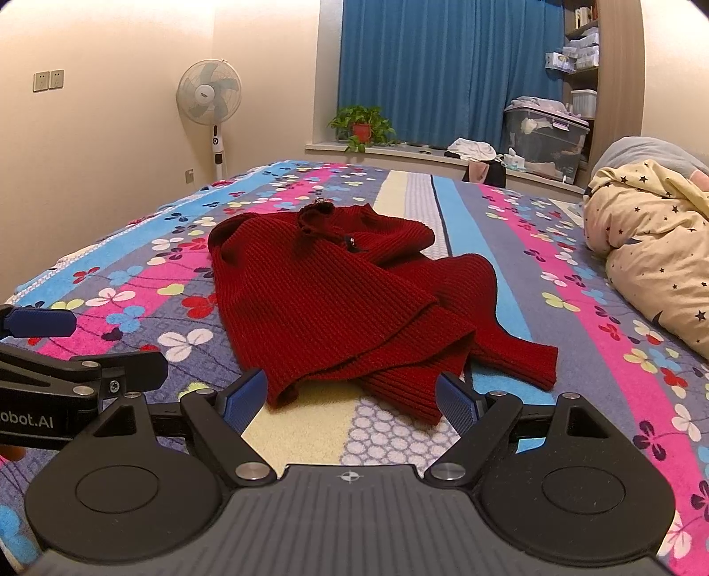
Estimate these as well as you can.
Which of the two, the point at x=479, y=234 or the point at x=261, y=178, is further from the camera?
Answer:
The point at x=261, y=178.
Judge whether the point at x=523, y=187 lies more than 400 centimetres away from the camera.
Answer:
Nope.
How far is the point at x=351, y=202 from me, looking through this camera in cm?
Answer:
95.7 centimetres.
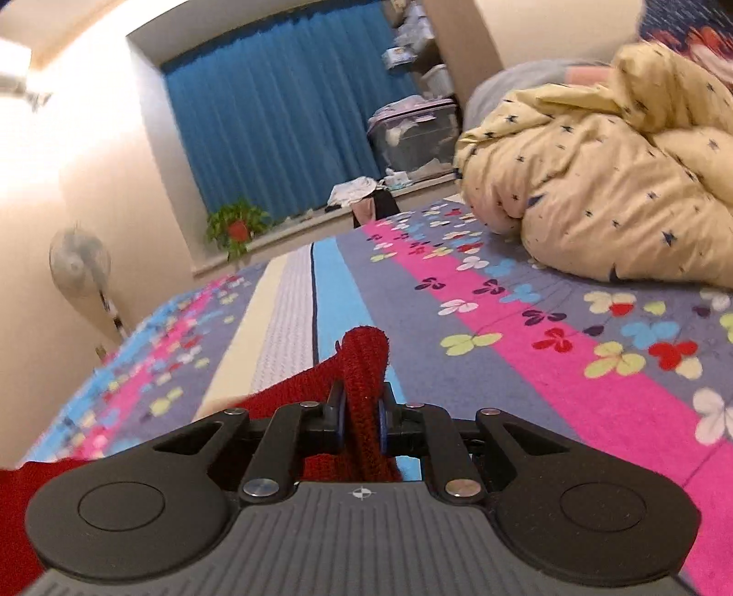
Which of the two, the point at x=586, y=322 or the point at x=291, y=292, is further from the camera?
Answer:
The point at x=291, y=292.
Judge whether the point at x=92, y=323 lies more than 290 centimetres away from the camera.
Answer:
Nope.
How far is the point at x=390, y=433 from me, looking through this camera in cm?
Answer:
9.0 centimetres.
